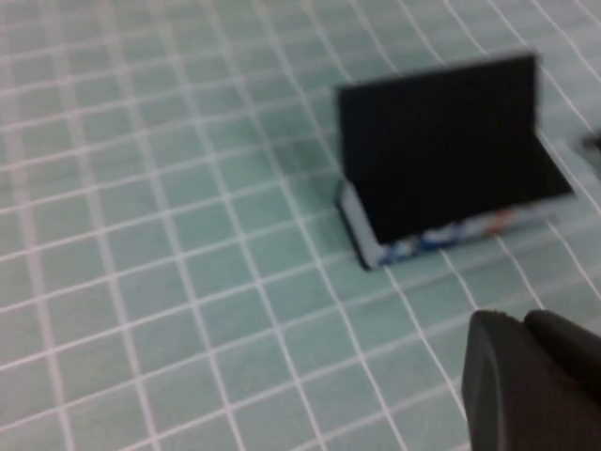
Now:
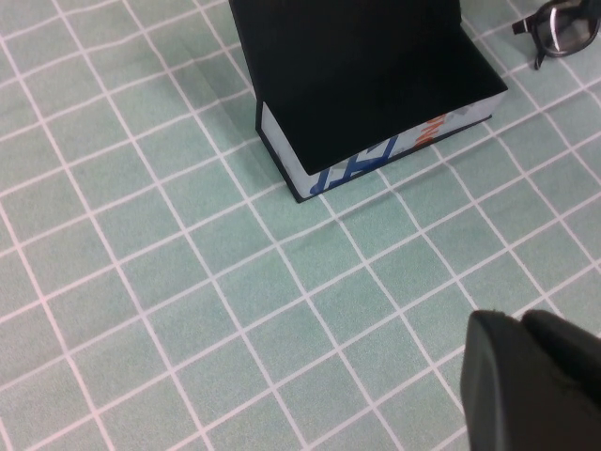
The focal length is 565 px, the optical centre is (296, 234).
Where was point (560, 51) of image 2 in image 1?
out of view
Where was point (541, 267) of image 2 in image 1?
hidden
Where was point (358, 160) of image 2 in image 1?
[428, 241]
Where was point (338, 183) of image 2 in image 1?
[405, 259]
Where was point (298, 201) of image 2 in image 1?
[364, 269]
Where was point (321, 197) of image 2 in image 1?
[386, 268]
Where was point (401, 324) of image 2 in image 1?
[450, 398]
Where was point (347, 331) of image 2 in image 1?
[397, 395]
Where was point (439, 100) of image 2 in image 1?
[507, 195]
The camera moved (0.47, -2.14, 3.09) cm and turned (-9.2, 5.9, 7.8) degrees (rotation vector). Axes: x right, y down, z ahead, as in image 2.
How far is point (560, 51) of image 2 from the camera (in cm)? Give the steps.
Match in image 1: out of view, so can't triangulate
Depth by eye ≈ 43.8 cm
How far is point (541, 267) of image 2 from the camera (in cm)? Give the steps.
Match in image 1: hidden, so can't triangulate
Depth by eye ≈ 37.0 cm
